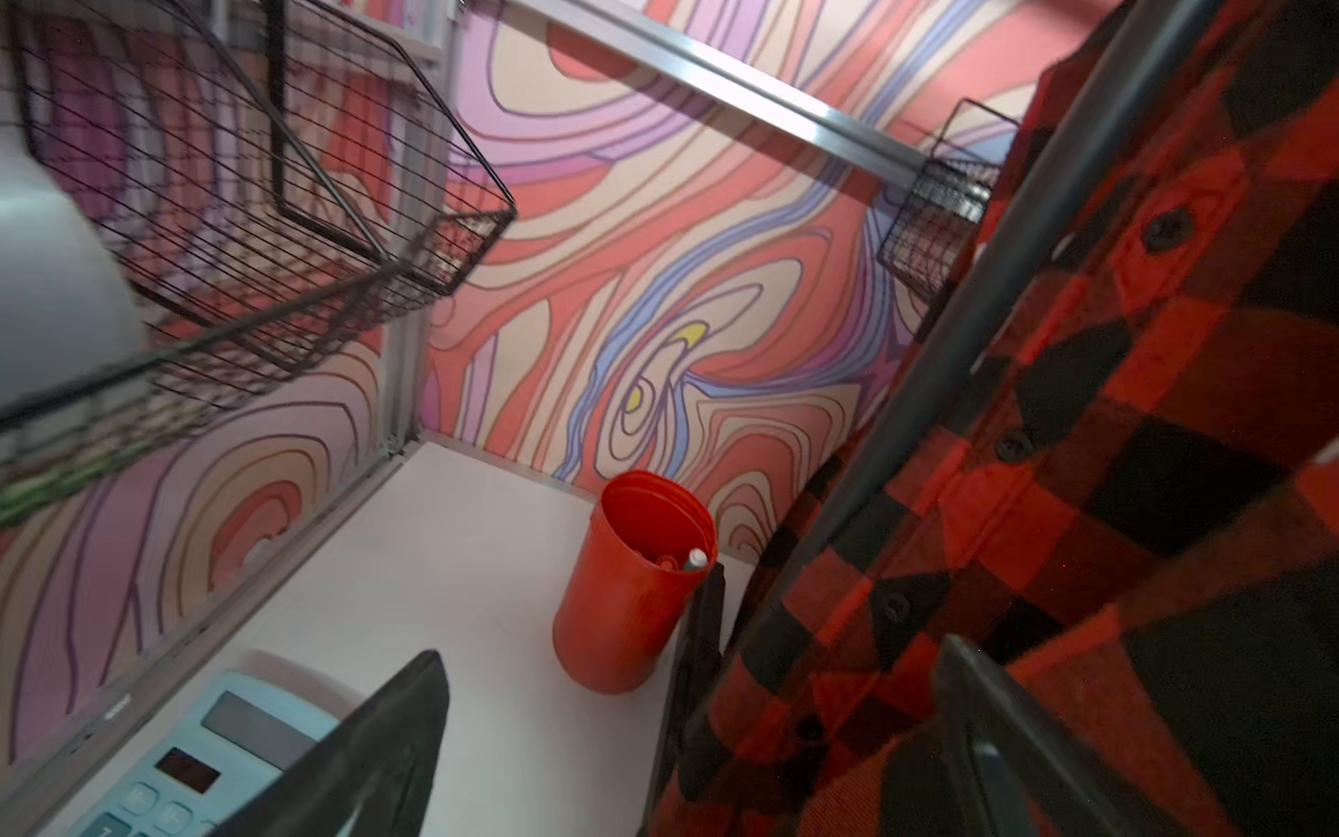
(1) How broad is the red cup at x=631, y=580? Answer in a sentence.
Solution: It's about 9.4 cm across.
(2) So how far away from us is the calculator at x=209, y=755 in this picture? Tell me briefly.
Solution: Close to 27.0 cm.
